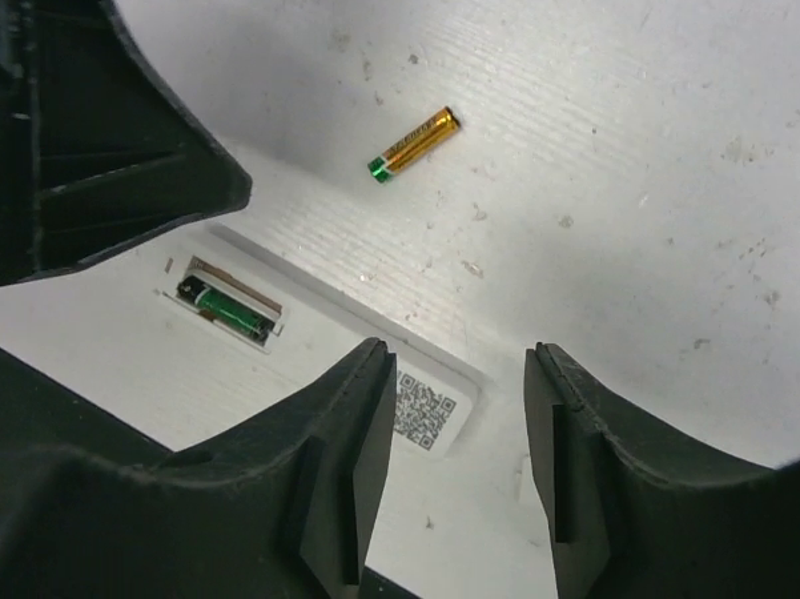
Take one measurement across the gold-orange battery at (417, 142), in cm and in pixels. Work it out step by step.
Actual size ≈ 4.2 cm
Endpoints: (373, 176), (454, 116)
Size in pixels = √((454 - 373)² + (176 - 116)²) = 101 px
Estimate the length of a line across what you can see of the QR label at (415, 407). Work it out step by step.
Actual size ≈ 2.4 cm
Endpoints: (400, 433), (428, 388)
Size in pixels = √((428 - 400)² + (433 - 388)²) = 53 px
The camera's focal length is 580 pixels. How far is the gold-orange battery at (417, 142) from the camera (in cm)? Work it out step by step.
Depth = focal length × actual size / size in pixels = 580 × 4.2 / 101 = 24.1 cm
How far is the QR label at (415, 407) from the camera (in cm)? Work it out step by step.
Depth = focal length × actual size / size in pixels = 580 × 2.4 / 53 = 26.3 cm
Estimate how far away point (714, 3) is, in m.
0.226
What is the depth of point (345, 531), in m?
0.097
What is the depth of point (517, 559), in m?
0.273
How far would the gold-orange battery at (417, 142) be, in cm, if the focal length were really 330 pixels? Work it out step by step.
Depth = focal length × actual size / size in pixels = 330 × 4.2 / 101 = 13.7 cm
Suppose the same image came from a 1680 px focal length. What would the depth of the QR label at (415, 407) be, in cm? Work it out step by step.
Depth = focal length × actual size / size in pixels = 1680 × 2.4 / 53 = 76.1 cm
